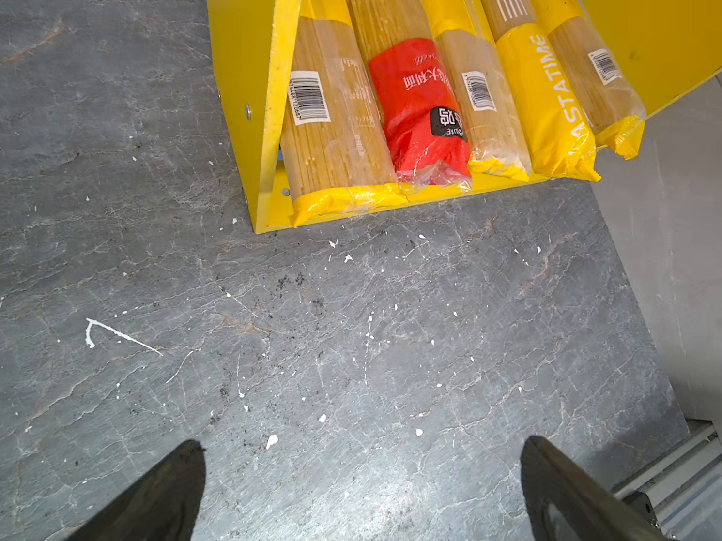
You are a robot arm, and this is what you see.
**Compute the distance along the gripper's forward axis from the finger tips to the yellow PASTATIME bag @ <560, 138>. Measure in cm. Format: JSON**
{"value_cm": 25.8}

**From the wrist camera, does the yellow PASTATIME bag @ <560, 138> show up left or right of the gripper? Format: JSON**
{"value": "right"}

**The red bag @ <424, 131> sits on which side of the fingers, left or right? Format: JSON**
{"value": "right"}

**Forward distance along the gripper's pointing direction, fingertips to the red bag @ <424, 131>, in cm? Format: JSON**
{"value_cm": 19.2}

